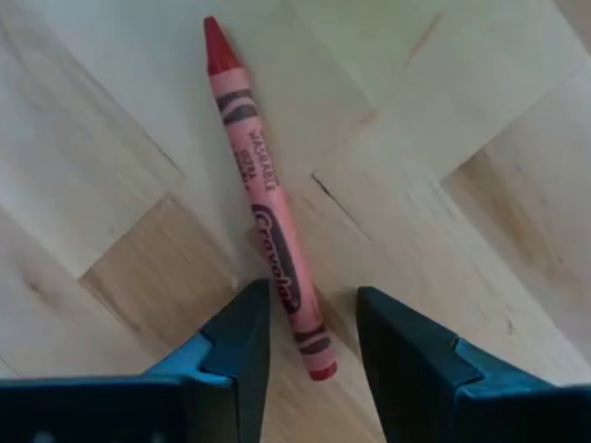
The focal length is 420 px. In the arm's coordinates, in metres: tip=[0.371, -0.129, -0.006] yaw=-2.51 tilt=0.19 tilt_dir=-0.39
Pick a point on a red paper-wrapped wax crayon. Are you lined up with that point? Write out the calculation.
Red paper-wrapped wax crayon: pixel (266, 206)
Spot straight below the gripper: (324, 300)
Error right in the image: about -0.015 m
Error up in the image: about 0.025 m
Image right, in the arm's axes = (cos(yaw), sin(yaw)) = (cos(-2.51), sin(-2.51)) = (-0.807, -0.590)
Image up, in the arm's axes = (-sin(yaw), cos(yaw)) = (0.590, -0.807)
Move = error right * image right + error up * image up = -0.015 * (-0.807, -0.590) + 0.025 * (0.590, -0.807) = (0.027, -0.011) m
Target = tip + move = (0.371, -0.129) + (0.027, -0.011) = (0.398, -0.140) m
Distance to move = sqrt(0.027^2 + (-0.011)^2) = 0.029 m
Lined up (within 0.02 m)? 0.029 >= 0.02, so no
